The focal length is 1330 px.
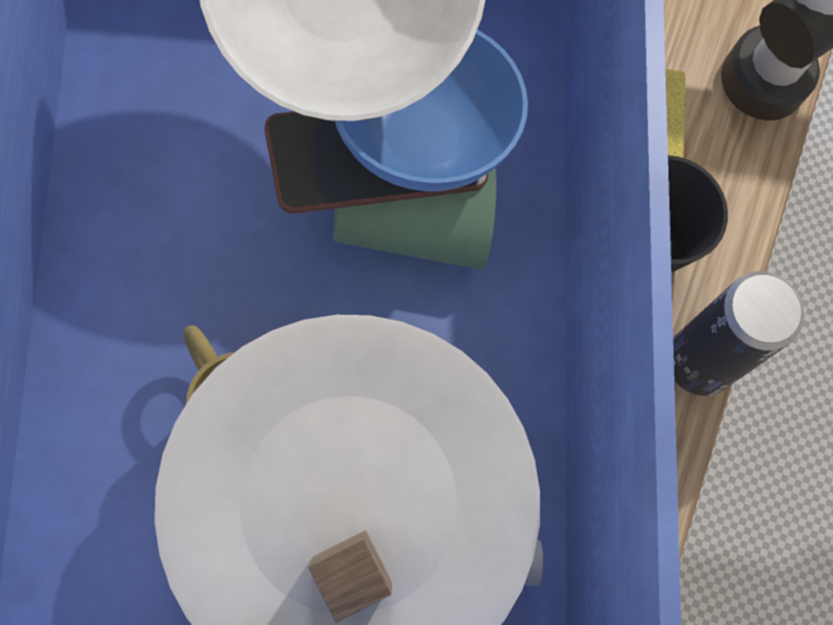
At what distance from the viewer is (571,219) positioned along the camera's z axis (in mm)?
972

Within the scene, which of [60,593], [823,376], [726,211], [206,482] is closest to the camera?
[206,482]

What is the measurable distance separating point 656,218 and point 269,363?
0.813 feet

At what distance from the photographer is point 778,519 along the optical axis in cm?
167.4

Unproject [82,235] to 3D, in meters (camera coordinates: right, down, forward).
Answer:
(-0.237, -0.055, 0.946)

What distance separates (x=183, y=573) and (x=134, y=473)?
0.408 ft

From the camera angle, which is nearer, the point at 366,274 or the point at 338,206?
the point at 338,206

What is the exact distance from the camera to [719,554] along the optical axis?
165.2cm

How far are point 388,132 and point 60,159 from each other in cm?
25.0

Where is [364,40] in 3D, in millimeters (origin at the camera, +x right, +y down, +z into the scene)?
(-34, -174, 853)

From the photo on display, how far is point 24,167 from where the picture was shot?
2.833 feet

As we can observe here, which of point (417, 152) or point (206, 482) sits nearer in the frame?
point (206, 482)

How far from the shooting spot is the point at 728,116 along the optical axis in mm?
1040

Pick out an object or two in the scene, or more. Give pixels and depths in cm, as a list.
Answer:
- block (350, 575): 78.1 cm

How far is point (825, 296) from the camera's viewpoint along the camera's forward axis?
5.813ft

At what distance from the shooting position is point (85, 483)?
89.6 cm

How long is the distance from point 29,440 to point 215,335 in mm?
144

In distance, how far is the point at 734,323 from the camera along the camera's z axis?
84.6cm
